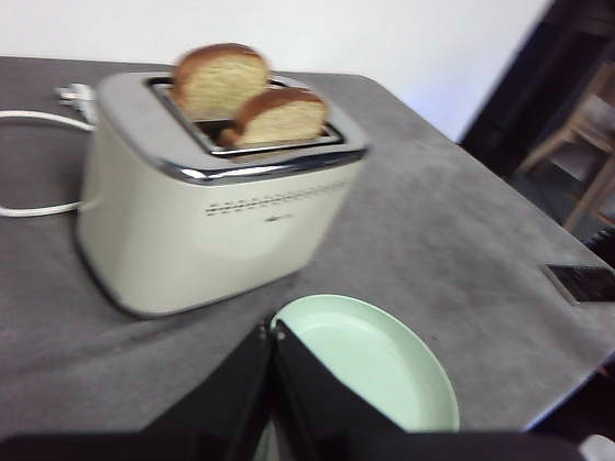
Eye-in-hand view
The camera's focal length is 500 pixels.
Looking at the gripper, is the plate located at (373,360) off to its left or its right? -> right
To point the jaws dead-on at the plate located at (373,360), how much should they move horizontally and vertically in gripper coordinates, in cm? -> right: 10.7 and down: 23.3
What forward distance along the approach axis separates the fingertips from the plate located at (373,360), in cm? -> 32.7
